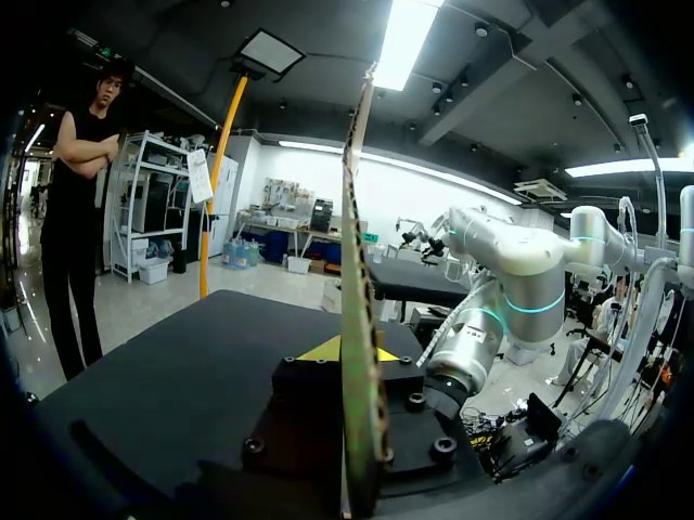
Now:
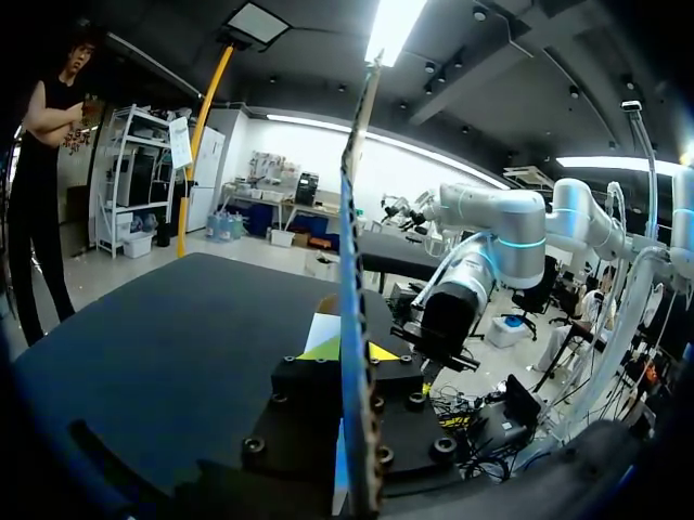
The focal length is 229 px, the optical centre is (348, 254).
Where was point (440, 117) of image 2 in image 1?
[450, 137]
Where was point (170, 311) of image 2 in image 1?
[207, 356]
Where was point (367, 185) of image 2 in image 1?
[381, 209]
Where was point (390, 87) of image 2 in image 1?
[400, 110]
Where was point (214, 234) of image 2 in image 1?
[230, 261]
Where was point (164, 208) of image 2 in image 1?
[179, 235]
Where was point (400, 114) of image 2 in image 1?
[410, 136]
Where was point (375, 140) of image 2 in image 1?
[387, 163]
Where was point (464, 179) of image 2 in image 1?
[476, 197]
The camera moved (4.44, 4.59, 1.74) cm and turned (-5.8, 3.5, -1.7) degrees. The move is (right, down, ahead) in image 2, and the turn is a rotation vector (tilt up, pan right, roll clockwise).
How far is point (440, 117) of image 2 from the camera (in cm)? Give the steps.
Match in image 1: (450, 137)
Lens distortion: too large to triangulate
Depth ≈ 387.5 cm
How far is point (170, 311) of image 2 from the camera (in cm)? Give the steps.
Match in image 1: (207, 356)
Lens distortion: too large to triangulate
Depth ≈ 34.4 cm
